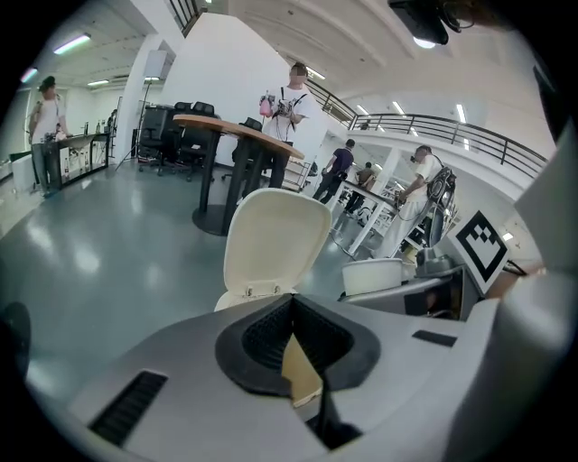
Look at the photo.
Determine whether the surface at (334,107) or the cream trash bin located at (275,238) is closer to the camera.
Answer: cream trash bin located at (275,238)
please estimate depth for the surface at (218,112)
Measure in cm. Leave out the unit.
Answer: 189.7
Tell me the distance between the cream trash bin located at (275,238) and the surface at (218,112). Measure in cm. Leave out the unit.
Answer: 308.6
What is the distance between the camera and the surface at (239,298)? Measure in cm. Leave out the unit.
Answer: 25.3
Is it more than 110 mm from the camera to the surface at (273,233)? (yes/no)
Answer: Yes.
